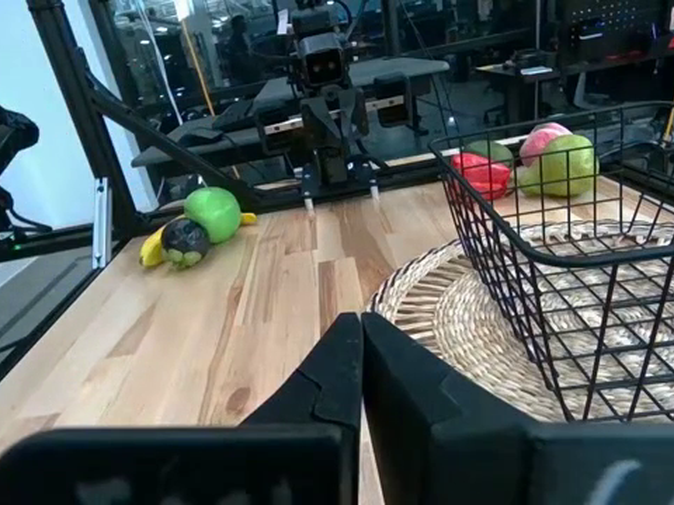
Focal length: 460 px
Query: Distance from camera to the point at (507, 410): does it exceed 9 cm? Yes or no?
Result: No.
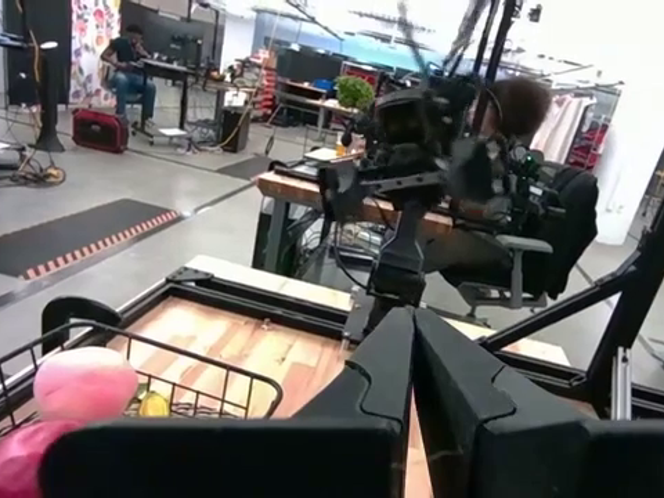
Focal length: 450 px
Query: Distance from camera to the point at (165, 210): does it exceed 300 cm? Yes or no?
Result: Yes.
